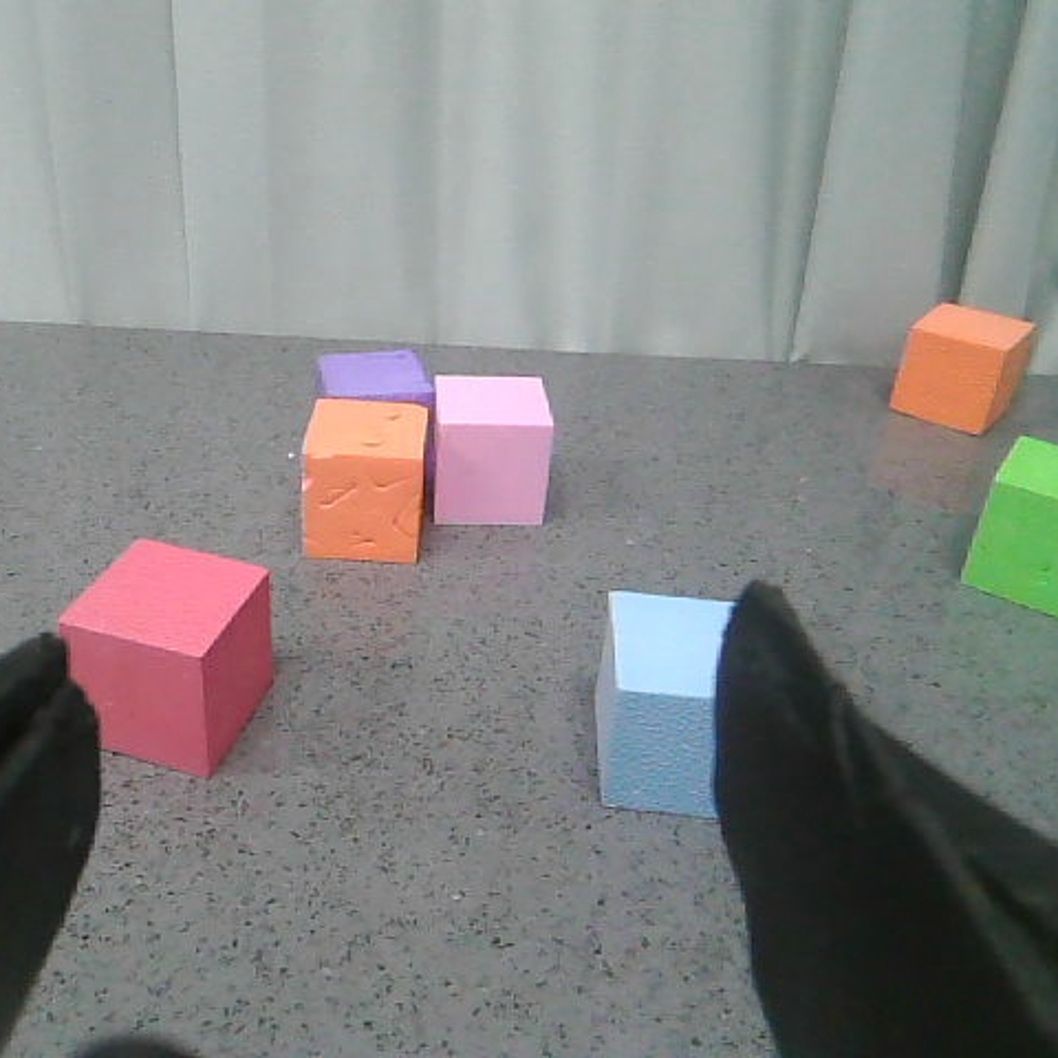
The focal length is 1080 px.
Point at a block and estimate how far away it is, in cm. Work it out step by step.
Pixel: (168, 633)
Edge pixels: (135, 757), (194, 552)
Apparent size = sqrt((194 - 135)^2 + (757 - 552)^2) = 213 px
Real size ≈ 8.3 cm
Depth = focal length * real size / apparent size = 1080 * 8.3 / 213 = 42.1 cm
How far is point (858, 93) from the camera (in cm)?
69.2
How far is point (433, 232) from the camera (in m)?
0.765
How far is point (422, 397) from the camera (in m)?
0.585
